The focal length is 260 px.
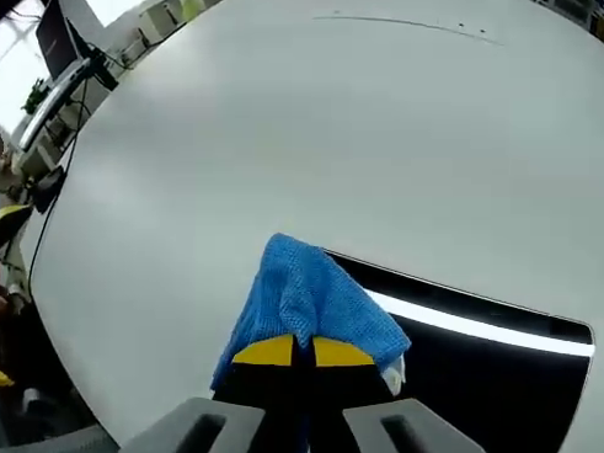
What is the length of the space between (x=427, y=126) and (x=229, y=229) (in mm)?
174

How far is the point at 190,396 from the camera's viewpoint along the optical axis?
0.13 m

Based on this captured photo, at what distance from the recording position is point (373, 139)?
0.18 m

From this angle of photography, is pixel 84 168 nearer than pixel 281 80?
No

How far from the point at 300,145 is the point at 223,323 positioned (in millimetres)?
142

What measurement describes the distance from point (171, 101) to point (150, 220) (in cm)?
19.8

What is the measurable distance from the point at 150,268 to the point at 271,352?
14.5cm

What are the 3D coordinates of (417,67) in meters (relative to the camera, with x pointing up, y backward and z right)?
(0.166, -0.215, 0.125)

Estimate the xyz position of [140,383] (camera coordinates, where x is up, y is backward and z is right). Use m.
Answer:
(-0.121, -0.142, -0.120)

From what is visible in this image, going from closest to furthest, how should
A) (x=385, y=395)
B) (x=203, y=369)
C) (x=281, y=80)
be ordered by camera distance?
(x=385, y=395), (x=203, y=369), (x=281, y=80)

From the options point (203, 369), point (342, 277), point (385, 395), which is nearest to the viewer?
point (385, 395)

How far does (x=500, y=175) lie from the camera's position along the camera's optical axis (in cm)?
14.8

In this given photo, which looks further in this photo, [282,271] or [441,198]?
[441,198]

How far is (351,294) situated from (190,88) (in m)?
0.34

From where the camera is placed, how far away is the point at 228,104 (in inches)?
9.88

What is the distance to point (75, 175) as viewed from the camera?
311 mm

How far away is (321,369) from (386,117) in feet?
0.62

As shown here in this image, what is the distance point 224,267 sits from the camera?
0.548 feet

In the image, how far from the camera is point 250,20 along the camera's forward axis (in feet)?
1.28

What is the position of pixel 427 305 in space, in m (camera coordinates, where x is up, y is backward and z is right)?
(-0.043, -0.125, 0.069)

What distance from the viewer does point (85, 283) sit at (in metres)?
0.20

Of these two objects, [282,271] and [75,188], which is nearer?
[282,271]

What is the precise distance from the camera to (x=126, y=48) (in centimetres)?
267.6
